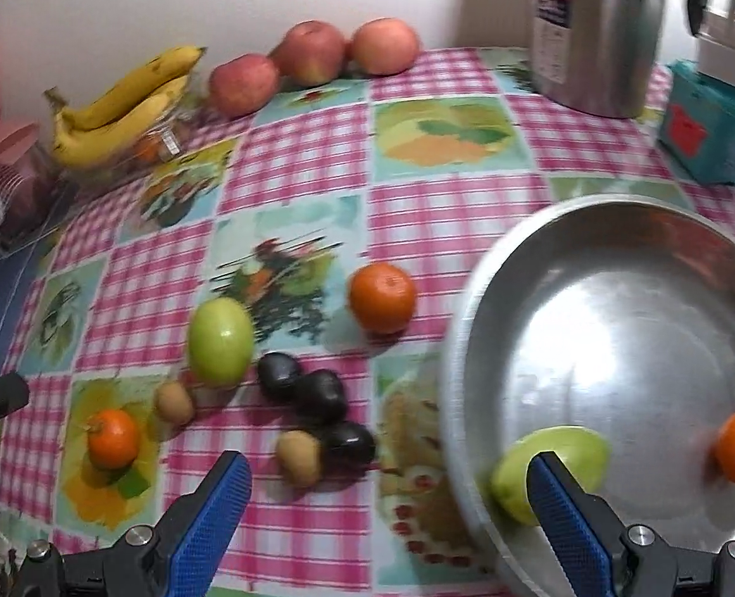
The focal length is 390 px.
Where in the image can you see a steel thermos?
(593, 11)

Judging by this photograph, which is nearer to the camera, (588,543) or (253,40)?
(588,543)

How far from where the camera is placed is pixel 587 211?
0.18 metres

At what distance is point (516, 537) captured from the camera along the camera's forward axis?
4.92 inches

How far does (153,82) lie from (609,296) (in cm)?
47.0

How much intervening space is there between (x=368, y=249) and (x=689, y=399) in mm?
206

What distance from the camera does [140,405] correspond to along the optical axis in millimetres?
216

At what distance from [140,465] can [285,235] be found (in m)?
0.18

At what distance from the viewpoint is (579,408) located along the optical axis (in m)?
0.16

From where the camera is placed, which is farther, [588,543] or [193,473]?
[193,473]

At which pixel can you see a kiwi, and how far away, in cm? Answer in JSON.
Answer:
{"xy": [299, 456], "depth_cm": 16.0}

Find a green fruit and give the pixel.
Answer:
[563,456]

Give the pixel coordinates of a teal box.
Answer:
[713,127]

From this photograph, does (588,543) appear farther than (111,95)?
No

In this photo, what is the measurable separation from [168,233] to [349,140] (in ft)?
0.55

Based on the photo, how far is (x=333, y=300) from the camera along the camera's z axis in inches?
8.80

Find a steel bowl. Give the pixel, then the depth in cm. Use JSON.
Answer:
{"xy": [629, 309], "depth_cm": 18.2}

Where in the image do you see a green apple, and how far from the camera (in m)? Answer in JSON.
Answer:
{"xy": [219, 342], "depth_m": 0.187}

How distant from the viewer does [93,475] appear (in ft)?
0.64

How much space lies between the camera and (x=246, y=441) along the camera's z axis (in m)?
0.19

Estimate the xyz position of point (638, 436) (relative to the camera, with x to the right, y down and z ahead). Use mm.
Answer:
(132, 63, 147)

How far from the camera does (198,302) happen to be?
248 mm

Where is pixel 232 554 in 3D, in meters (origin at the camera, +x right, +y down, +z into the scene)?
(-0.071, 0.127, 0.157)
